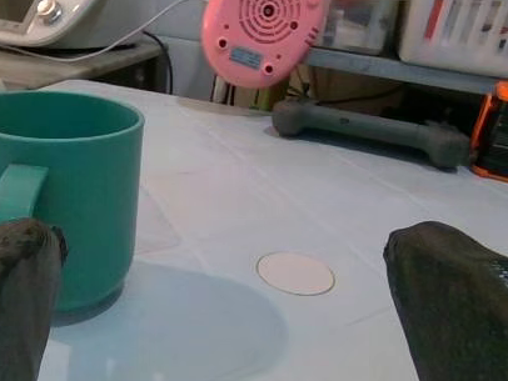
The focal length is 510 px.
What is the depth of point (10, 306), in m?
0.072
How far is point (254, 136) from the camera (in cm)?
55.1
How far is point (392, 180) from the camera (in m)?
0.472
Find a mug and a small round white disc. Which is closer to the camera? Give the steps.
Mug: at (49, 156), depth: about 19.9 cm
Small round white disc: at (290, 272), depth: about 31.2 cm
Depths: 19.9 < 31.2
Closer to the camera: mug
